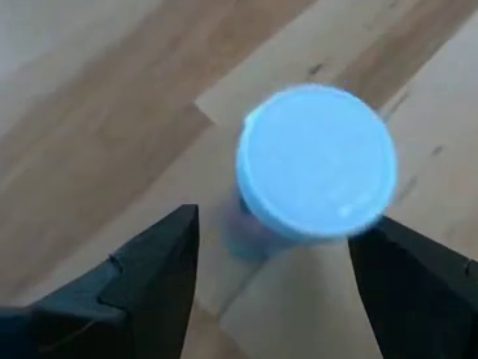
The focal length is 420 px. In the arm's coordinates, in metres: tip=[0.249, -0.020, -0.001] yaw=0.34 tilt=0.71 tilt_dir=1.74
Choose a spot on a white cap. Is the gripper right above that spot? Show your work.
White cap: at (317, 163)
Going straight down, the gripper lands at: (282, 226)
Offset right in the picture ≈ -0.005 m (measured parallel to the ground, though from here the point appears right of the landing spot)
Offset up in the picture ≈ 0.002 m
Picture right, in the arm's axes = (cos(yaw), sin(yaw)) = (cos(0.34), sin(0.34)) = (0.943, 0.333)
Picture up, in the arm's axes = (-sin(yaw), cos(yaw)) = (-0.333, 0.943)
Move = offset right * picture right + offset up * picture up = -0.005 * (0.943, 0.333) + 0.002 * (-0.333, 0.943) = (-0.005, 0.000) m
New position = tip + move = (0.249, -0.020) + (-0.005, 0.000) = (0.244, -0.020) m
Length of the move = sqrt((-0.005)^2 + 0.000^2) = 0.005 m
Lined up (within 0.02 m)? 0.005 < 0.02, so yes
